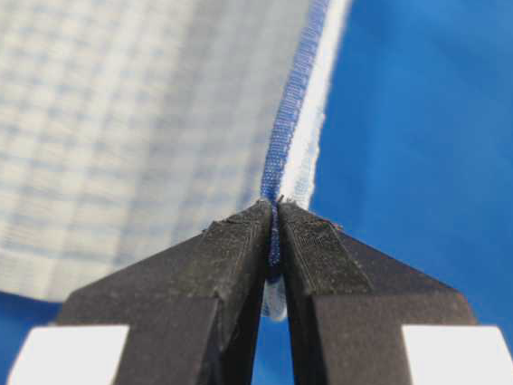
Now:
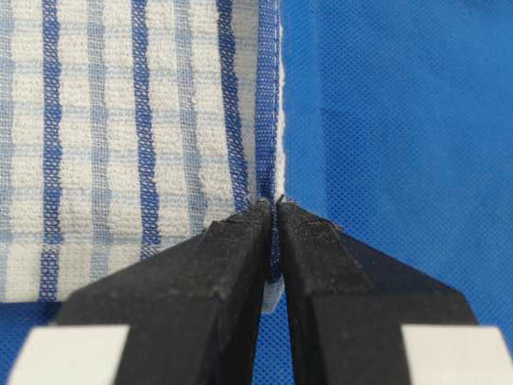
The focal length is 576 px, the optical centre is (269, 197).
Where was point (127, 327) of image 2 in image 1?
on the gripper
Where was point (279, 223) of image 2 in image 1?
on the gripper
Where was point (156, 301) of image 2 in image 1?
on the gripper
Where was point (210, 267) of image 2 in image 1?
on the gripper
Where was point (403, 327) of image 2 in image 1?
on the gripper
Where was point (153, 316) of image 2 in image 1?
on the gripper
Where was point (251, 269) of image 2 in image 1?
on the gripper
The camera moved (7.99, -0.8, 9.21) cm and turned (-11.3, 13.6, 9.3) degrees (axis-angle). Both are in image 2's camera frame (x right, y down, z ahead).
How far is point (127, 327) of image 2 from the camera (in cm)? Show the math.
Match in image 1: it moves with the camera, so can't triangulate
Depth ≈ 7.6 cm
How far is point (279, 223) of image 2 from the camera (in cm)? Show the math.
Match in image 1: it moves with the camera, so can't triangulate
Depth ≈ 15.1 cm
